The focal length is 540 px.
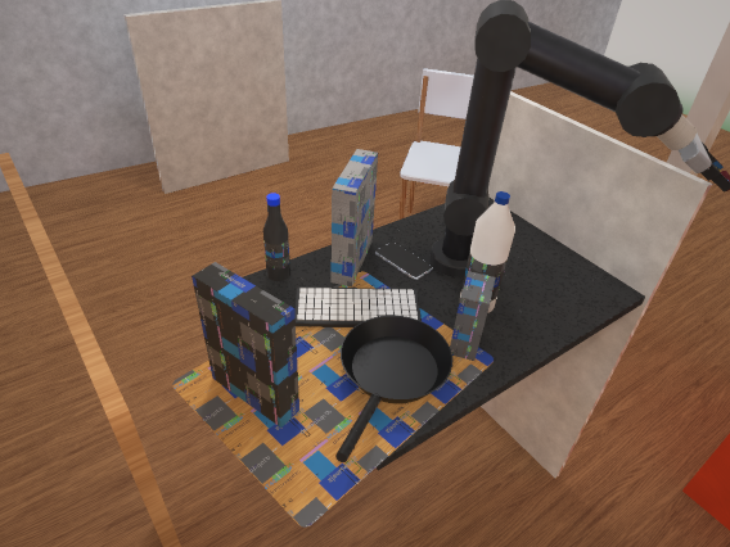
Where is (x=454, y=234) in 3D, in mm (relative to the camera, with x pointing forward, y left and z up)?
(1391, -228, 99)

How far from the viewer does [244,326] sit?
3.053 ft

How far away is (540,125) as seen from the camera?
4.949 feet

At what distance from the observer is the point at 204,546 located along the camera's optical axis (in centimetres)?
172.3

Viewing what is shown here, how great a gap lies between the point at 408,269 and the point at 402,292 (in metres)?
0.107

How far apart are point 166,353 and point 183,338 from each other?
105mm

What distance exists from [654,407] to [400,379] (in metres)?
1.610

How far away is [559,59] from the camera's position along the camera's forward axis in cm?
107.1

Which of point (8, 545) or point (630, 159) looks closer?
point (630, 159)

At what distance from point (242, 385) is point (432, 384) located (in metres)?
0.392

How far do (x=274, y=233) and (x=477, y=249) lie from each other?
476 mm

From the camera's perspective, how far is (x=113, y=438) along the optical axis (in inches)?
79.23

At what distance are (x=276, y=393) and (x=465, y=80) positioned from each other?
7.389ft

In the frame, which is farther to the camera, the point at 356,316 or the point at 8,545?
the point at 8,545

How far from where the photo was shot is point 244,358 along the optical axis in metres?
0.993

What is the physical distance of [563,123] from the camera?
1.446 metres

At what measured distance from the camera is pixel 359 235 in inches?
52.79

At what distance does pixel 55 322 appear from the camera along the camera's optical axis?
2457 mm

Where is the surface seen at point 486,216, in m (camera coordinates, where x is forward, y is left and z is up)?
(1.189, -0.266, 0.124)

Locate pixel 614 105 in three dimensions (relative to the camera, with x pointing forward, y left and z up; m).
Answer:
(1.089, -0.500, 0.335)
